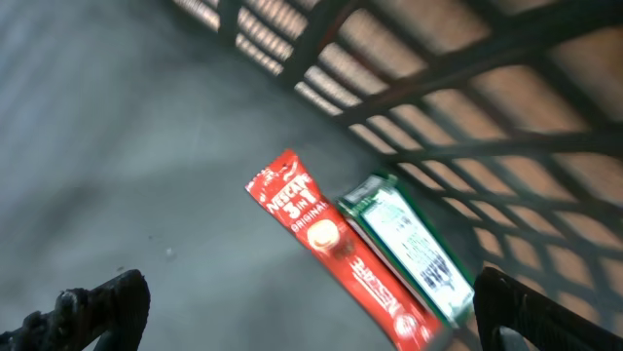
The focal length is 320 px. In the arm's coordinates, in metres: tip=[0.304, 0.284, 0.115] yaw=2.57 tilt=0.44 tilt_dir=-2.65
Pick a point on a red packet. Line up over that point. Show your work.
Red packet: pixel (284, 189)
Going straight down, the gripper lands at: (275, 222)
Gap right in the picture ~ 0.006 m
Gap up in the picture ~ 0.019 m
Picture right, in the arm's axes = (cos(yaw), sin(yaw)) = (cos(2.57), sin(2.57)) = (-0.841, 0.541)
Picture up, in the arm's axes = (-sin(yaw), cos(yaw)) = (-0.541, -0.841)
Move = gap right * picture right + gap up * picture up = 0.006 * (-0.841, 0.541) + 0.019 * (-0.541, -0.841) = (-0.015, -0.013) m
Target = tip + move = (0.304, 0.284) + (-0.015, -0.013) = (0.289, 0.271) m
Length of the move = sqrt((-0.015)**2 + (-0.013)**2) = 0.01985 m
Already lined up (within 0.02 m)? 0.01985 < 0.02, so yes
